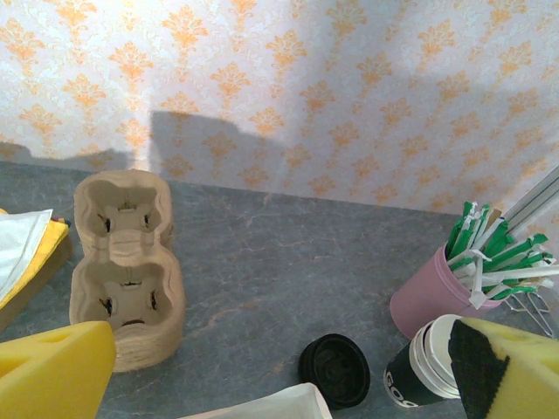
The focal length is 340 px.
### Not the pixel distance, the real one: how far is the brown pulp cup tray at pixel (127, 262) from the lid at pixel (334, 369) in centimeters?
30.1 centimeters

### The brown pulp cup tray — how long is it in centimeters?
23.6 centimeters

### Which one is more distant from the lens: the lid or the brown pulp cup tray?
The lid

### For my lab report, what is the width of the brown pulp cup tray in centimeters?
10.4 centimeters

